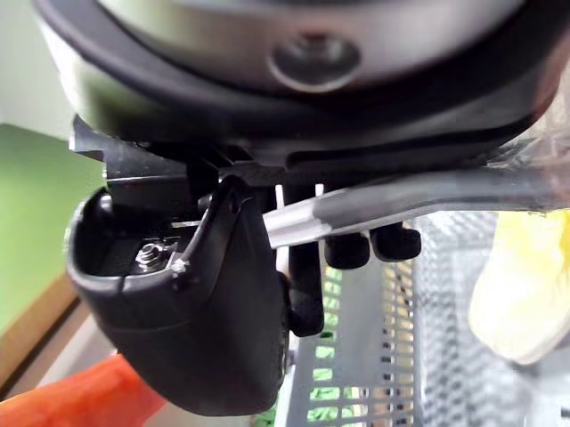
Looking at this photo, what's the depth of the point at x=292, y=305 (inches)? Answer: Looks like 4.7 inches.
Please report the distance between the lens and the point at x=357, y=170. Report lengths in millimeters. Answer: 74 millimeters or so.
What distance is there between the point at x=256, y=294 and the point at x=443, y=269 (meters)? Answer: Estimated: 0.305 meters.
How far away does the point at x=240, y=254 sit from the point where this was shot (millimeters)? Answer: Somewhere near 63 millimeters.
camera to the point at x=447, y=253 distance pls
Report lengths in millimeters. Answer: About 311 millimeters from the camera.
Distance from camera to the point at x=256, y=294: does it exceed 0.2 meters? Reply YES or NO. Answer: NO.
